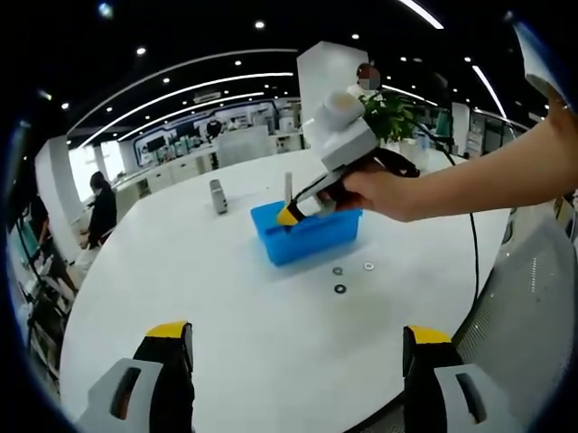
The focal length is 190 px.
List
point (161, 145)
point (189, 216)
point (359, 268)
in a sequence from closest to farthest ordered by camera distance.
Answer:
point (359, 268)
point (189, 216)
point (161, 145)

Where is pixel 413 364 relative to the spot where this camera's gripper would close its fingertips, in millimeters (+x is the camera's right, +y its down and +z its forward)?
(48, 0, -56)

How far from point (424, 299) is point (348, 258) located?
0.135 meters

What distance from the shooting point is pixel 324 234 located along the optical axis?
0.970 feet

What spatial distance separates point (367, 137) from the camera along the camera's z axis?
0.548 ft

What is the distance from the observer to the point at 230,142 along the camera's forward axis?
145.1 centimetres

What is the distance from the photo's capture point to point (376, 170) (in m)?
0.190

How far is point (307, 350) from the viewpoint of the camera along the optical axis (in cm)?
17.8

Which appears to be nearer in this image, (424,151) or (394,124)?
(394,124)

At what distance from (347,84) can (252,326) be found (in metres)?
3.306

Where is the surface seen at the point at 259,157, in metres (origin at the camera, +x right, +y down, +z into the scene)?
(-0.362, -0.693, 1.594)

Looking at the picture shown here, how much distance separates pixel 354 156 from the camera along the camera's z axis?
180mm

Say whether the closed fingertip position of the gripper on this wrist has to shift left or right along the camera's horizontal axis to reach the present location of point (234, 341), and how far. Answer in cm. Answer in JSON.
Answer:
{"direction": "left", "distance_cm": 8.1}

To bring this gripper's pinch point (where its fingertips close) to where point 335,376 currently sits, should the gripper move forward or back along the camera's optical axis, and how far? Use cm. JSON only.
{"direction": "forward", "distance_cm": 3.4}

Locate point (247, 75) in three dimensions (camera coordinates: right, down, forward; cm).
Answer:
(-129.0, -388.2, 331.3)

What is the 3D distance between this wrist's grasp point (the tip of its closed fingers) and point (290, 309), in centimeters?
11.7

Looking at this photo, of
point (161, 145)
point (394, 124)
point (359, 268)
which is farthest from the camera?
point (161, 145)

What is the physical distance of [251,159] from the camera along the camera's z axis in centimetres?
156.9

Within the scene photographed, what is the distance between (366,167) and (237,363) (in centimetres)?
25.9

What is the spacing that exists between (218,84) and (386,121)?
17.296ft

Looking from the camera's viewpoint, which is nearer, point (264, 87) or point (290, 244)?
point (290, 244)

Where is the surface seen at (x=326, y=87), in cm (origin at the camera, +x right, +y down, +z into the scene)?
(44.7, -247.9, 248.6)

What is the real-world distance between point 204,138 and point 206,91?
4.554 feet

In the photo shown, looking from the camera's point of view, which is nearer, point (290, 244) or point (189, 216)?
point (290, 244)

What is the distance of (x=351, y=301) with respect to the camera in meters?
0.226

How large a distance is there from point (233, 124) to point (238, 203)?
16.141ft

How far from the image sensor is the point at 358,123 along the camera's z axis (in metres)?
0.165
